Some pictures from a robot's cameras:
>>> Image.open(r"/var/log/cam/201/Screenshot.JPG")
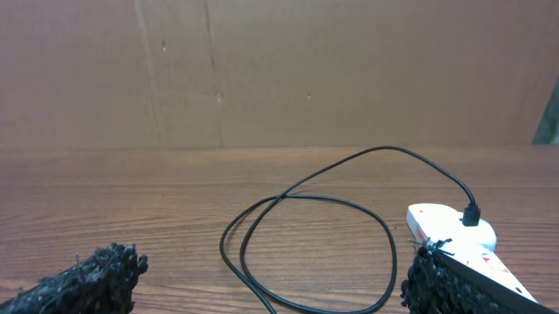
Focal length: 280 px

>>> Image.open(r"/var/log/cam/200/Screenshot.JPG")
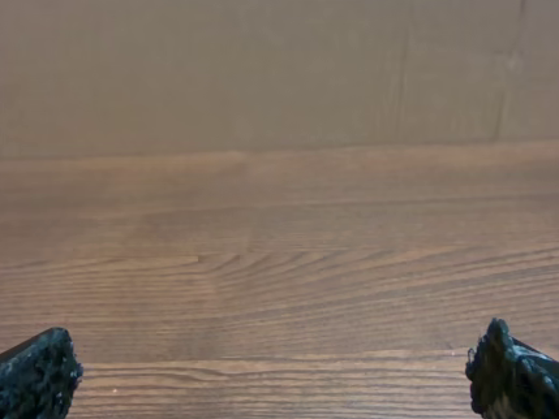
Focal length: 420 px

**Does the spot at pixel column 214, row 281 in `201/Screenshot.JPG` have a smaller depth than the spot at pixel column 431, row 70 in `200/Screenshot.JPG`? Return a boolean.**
true

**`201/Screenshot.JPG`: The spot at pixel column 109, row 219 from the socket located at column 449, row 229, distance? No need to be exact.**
45 cm

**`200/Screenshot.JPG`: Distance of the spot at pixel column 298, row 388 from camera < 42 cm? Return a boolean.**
true

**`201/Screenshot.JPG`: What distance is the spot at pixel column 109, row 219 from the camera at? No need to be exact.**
42 cm

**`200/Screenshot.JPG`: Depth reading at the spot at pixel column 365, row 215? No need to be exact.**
45 cm

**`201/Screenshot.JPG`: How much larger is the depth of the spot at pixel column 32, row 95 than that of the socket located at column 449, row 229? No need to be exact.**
35 cm

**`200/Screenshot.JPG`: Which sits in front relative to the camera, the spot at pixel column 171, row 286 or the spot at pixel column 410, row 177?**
the spot at pixel column 171, row 286

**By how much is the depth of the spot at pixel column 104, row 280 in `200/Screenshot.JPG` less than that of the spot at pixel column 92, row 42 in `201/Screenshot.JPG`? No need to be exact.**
19 cm

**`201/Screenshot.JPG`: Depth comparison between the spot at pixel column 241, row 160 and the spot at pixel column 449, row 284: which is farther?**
the spot at pixel column 241, row 160

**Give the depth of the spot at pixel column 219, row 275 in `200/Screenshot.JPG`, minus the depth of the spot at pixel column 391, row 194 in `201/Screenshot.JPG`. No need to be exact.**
-6 cm

